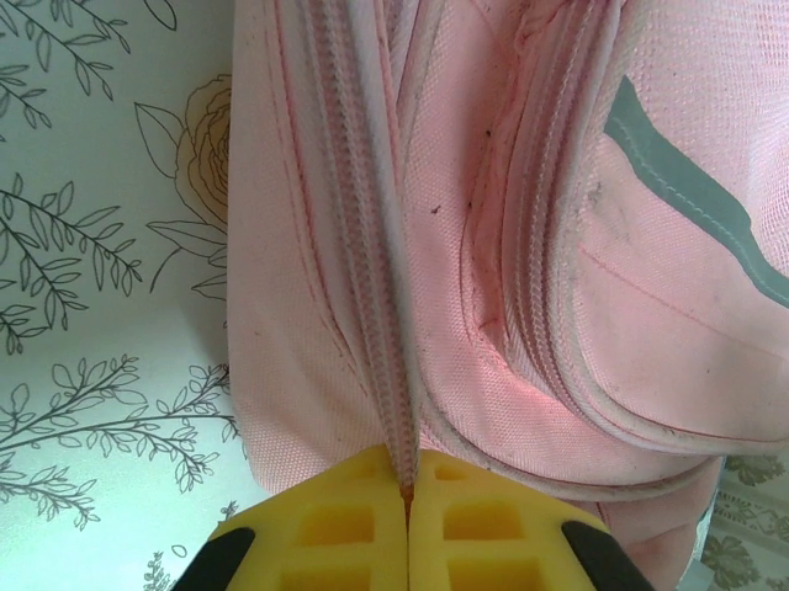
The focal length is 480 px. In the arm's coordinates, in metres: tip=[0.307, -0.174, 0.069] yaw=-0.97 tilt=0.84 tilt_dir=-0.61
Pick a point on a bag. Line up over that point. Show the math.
Bag: pixel (511, 209)
Going straight down, the gripper lands at: (333, 434)
Offset right in the image ≈ 0.032 m
Offset up in the image ≈ 0.050 m
Image right, in the arm's axes = (cos(yaw), sin(yaw)) = (cos(-0.97), sin(-0.97)) = (0.565, -0.825)
Image up, in the arm's axes = (-sin(yaw), cos(yaw)) = (0.825, 0.565)
Move = offset right · image right + offset up · image up = 0.032 · (0.565, -0.825) + 0.050 · (0.825, 0.565) = (0.059, 0.002) m
Goal = tip + move = (0.307, -0.174) + (0.059, 0.002) = (0.366, -0.172) m
Length of the move = √(0.059² + 0.002²) = 0.059 m
Lined up to begin with (within 0.02 m)? 0.059 ≥ 0.02, so no
